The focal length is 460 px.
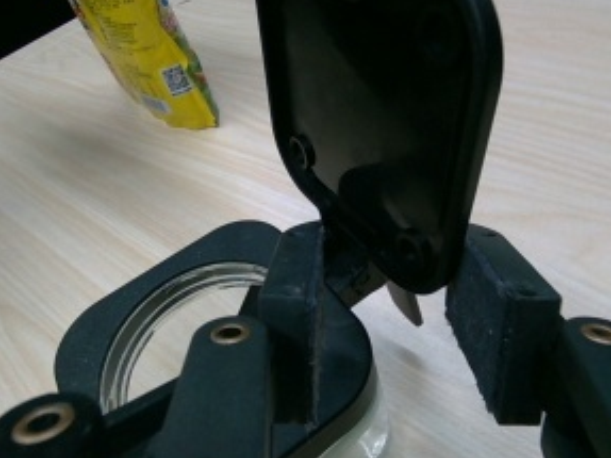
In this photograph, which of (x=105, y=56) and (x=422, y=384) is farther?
(x=105, y=56)

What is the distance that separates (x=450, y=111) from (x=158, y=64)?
0.922 feet

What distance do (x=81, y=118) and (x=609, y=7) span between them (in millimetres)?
422

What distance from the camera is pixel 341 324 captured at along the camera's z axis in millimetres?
109

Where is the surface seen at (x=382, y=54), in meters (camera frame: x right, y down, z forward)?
(0.012, -0.027, 0.070)

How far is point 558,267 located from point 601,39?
207 mm

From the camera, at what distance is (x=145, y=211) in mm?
293

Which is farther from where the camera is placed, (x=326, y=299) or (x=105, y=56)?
(x=105, y=56)

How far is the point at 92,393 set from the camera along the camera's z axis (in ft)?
0.386

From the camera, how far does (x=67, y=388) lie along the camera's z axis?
0.414 feet

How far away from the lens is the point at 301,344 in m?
0.073

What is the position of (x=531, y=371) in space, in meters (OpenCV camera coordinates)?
(0.036, 0.023, 0.071)

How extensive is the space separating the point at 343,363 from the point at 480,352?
41 mm

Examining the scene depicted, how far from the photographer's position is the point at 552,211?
0.225m

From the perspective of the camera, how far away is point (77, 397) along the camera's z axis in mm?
61

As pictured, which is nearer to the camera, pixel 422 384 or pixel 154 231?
pixel 422 384

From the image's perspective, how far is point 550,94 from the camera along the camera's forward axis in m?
0.283

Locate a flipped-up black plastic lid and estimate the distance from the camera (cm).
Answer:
(380, 111), 7.7 cm
